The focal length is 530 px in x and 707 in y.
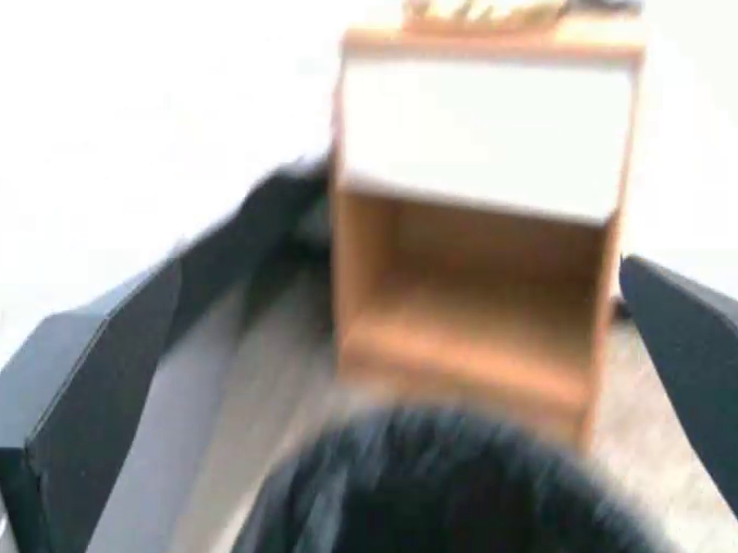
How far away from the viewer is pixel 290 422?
0.845 meters

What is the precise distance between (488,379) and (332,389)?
0.259 m

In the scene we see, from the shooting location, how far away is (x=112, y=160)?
414 mm

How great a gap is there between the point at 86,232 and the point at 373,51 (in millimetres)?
419

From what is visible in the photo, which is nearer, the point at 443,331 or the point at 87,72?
the point at 87,72

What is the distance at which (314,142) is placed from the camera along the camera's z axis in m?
0.710

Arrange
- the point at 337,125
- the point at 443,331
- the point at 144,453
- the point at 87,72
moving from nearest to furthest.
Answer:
the point at 87,72
the point at 144,453
the point at 337,125
the point at 443,331

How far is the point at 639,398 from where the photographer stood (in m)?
0.884

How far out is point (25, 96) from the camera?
354mm

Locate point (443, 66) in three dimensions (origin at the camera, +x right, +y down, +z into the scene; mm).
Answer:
(93, -198, 669)

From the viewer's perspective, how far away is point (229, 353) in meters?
0.932

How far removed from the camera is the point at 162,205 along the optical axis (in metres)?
0.473

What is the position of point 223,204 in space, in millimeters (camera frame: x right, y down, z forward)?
(-156, -58, 562)

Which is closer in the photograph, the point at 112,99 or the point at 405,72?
the point at 112,99

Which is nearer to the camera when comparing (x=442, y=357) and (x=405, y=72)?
(x=405, y=72)

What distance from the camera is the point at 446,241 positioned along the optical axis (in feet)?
3.484

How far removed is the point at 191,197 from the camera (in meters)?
0.510

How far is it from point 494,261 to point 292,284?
43.8 centimetres

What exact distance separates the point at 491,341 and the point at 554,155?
29.2cm

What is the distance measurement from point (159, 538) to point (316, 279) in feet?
2.035

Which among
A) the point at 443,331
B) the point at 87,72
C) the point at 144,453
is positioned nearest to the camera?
the point at 87,72

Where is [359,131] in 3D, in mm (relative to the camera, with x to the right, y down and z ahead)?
(-14, -152, 737)

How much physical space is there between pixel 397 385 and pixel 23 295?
60.7cm
